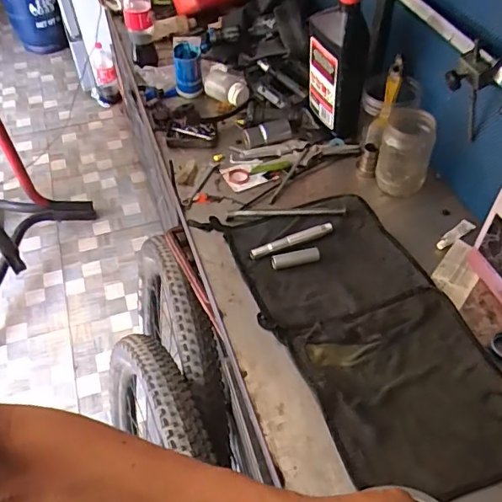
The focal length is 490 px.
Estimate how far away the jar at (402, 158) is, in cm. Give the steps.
Endpoints: (417, 108), (394, 197)
Actual size ≈ 14.2 cm
Size in the image = √((417 - 394)² + (197 - 108)²) = 92 px
Distance from the camera = focal length × actual size / size in the image = 490 × 14.2 / 92 = 75.6 cm
